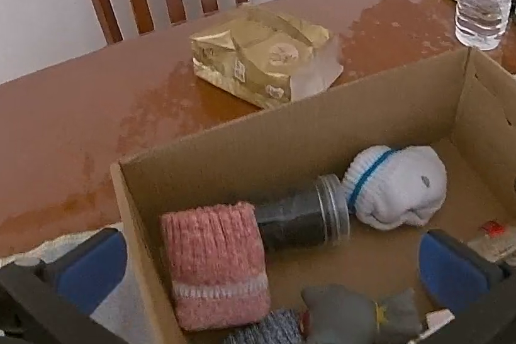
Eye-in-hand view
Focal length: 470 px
To narrow the gap between the white sock roll @ [398, 185] and the dark jar @ [301, 219] by nudging only the dark jar @ [301, 219], which side of the dark jar @ [301, 219] do you touch, right or left, in the camera's view?

Left.

After rotating the picture half a turn, is the pink knitted sock roll @ [216, 262] on the right or left of the dark jar @ [301, 219]?

Right.

Tracing a straight line with your finger from the white sock roll @ [398, 185] toward the pink knitted sock roll @ [216, 262], do you move right or left?

Left.

